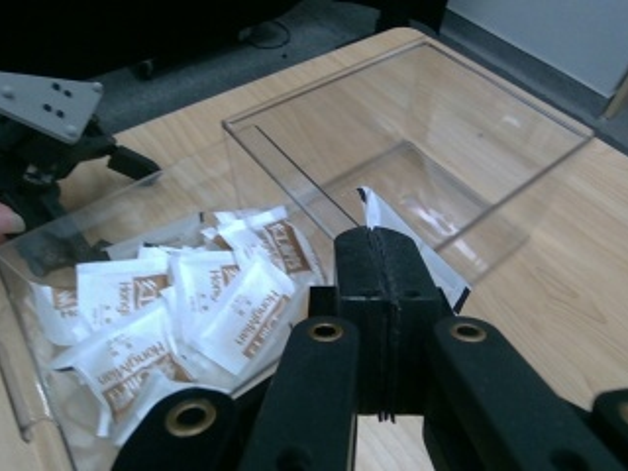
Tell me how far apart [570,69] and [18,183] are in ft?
5.419

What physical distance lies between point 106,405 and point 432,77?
12.92 inches

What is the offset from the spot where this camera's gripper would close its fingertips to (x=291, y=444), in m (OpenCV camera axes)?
(-0.016, 0.018, -0.063)

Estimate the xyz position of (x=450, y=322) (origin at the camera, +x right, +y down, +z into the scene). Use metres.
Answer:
(0.024, 0.015, 0.073)

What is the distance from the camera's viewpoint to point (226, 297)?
0.818ft

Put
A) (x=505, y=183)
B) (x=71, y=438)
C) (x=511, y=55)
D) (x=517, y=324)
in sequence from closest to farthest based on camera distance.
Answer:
(x=71, y=438), (x=517, y=324), (x=505, y=183), (x=511, y=55)

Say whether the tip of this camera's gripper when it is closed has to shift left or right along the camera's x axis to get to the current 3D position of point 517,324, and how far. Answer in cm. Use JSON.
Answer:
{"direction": "right", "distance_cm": 13.6}

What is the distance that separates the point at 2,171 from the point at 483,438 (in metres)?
0.324

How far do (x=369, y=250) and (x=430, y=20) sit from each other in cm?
163.0

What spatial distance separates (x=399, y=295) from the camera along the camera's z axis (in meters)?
0.079

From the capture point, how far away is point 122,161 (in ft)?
1.221

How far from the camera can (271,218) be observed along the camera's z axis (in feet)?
0.985

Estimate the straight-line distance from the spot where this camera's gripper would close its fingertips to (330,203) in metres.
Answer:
0.131

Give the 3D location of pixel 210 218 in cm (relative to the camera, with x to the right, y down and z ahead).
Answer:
(-7.3, -1.2, 30.8)

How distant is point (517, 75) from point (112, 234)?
5.404 ft

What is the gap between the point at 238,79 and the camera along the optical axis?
5.236 feet

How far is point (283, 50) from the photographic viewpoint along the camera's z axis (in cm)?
171.9

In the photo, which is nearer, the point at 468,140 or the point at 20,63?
the point at 468,140

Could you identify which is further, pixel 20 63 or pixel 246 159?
pixel 20 63

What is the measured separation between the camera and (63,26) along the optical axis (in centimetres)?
124.9

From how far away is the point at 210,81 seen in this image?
159.1 cm

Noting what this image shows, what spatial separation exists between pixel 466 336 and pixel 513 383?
0.51 inches

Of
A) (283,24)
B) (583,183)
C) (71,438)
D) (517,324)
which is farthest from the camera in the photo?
(283,24)

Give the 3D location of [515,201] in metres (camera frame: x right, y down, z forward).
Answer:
(0.119, -0.020, 0.247)

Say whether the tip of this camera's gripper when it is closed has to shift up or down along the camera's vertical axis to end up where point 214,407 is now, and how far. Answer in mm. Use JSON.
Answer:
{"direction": "down", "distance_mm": 17}

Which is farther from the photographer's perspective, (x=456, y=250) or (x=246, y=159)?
(x=246, y=159)

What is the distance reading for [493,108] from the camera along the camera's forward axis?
32.2cm
